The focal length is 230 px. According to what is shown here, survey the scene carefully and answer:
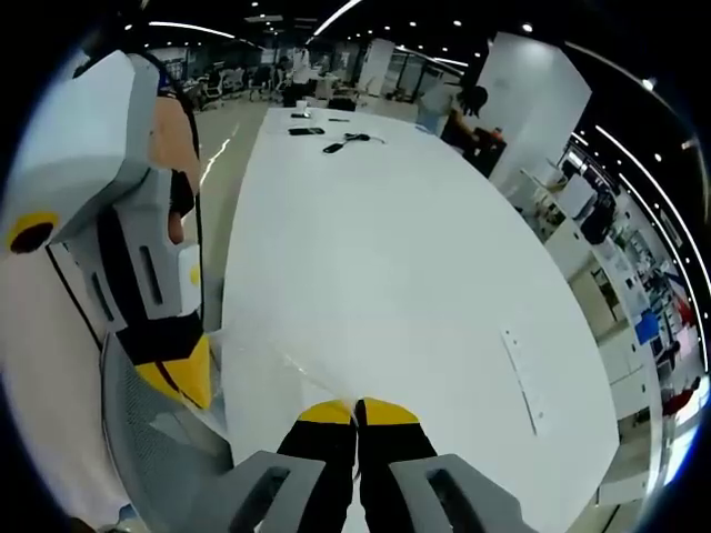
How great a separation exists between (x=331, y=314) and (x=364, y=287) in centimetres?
9.3

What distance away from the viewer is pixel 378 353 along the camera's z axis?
15.19 inches

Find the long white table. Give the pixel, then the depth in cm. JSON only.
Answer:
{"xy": [389, 244], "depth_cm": 54.9}

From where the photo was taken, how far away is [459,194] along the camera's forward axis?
32.48 inches

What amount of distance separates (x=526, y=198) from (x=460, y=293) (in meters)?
2.558

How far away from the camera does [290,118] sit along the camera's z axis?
40.29 inches

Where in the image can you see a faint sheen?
(272, 361)

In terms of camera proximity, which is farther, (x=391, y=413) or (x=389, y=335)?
(x=389, y=335)

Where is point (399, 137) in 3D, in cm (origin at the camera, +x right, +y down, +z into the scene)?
(24.0, -83.3, 112.4)

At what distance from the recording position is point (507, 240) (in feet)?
2.369

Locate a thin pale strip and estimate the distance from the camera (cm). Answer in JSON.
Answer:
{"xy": [522, 378], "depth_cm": 40.8}

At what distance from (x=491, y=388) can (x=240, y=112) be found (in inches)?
215.75

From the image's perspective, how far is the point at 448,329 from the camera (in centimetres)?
44.4

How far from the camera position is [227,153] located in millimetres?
2305

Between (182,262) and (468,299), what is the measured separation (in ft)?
1.781

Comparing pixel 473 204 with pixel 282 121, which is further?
pixel 282 121

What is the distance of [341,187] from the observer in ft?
2.148

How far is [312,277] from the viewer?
0.447 meters

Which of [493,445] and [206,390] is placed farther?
[493,445]

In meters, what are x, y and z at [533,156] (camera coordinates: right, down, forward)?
(1.942, -1.412, 1.734)
